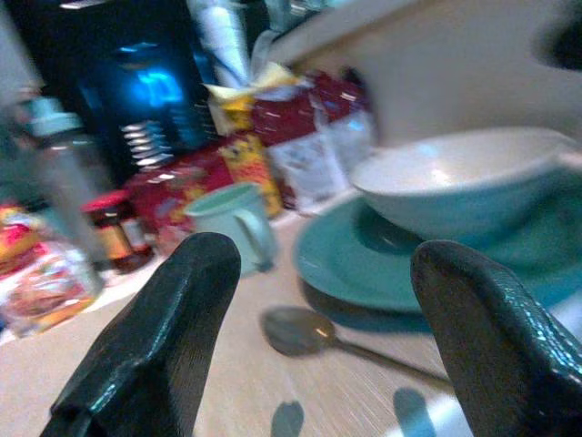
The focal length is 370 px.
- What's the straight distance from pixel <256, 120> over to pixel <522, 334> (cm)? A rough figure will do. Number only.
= 47
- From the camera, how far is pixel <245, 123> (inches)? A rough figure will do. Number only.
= 20
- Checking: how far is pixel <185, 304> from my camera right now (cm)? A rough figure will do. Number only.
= 7
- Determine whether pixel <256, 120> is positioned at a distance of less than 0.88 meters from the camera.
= Yep
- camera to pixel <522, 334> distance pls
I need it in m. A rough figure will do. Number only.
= 0.06
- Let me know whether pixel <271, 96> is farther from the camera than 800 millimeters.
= Nope
